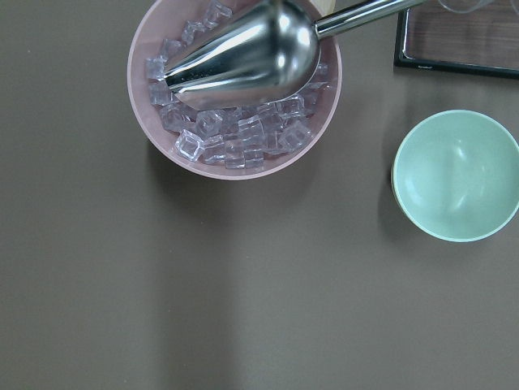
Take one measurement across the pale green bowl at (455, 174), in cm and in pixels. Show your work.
Real size ≈ 13.4 cm
Edge pixels: (455, 110), (455, 240)
Apparent size = 240 − 110 = 130 px
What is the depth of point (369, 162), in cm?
43.7
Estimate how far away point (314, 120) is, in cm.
37.4
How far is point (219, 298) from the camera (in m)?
0.434
